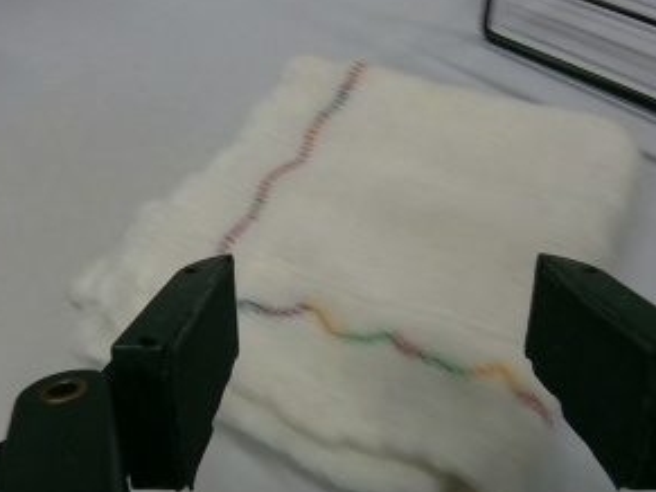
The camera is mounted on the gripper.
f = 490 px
depth reading for the cloth at (427, 211) - 0.158m
the spot at pixel (59, 163) range from camera - 0.208m
the spot at pixel (521, 344) → the spot at pixel (303, 292) length - 0.063m
the cloth at (427, 211) / the spot at pixel (494, 208) distance - 0.021m
